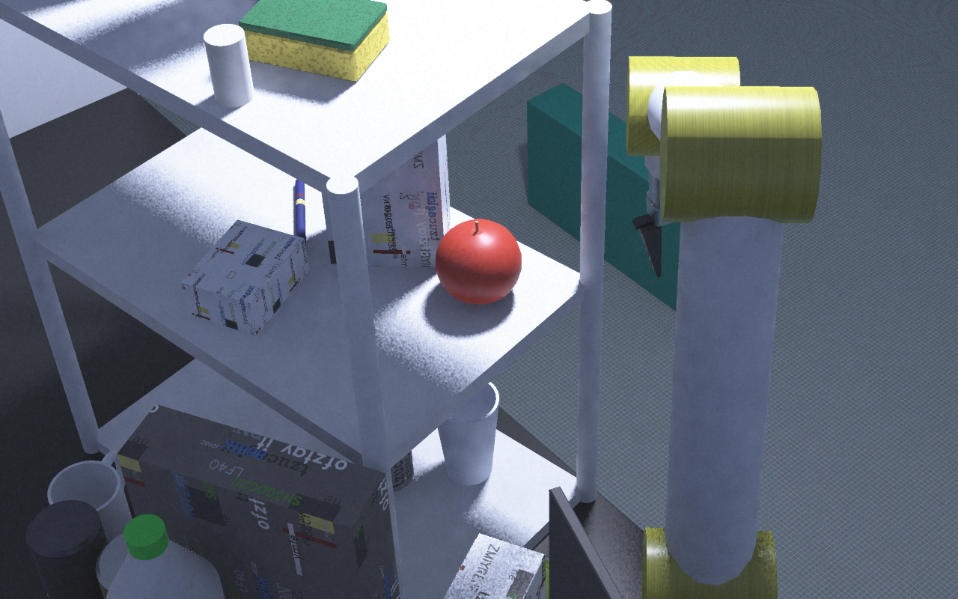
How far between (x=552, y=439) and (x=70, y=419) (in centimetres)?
127.6

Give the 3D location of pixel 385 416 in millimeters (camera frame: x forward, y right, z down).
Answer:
(1171, -74, 94)

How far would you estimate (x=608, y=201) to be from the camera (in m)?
2.97

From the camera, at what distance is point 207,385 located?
1588 mm

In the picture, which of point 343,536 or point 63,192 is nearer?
point 343,536

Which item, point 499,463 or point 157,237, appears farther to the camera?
point 499,463

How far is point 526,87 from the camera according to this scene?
356.4 centimetres

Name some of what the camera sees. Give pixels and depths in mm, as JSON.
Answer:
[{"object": "can", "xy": [67, 549], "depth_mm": 1297}, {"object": "pen", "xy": [300, 210], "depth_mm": 1355}]

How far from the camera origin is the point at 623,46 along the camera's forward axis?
145.02 inches

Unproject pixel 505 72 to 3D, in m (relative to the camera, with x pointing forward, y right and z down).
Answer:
(1.041, 0.019, -0.161)

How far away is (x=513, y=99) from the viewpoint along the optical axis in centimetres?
352.8

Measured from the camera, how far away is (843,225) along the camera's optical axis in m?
3.14

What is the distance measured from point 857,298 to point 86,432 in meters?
1.87

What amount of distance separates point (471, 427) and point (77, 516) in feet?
1.22

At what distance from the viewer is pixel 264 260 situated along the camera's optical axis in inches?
49.52

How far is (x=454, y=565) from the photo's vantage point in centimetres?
139.9

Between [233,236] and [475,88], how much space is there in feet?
1.14

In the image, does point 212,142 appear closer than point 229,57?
No
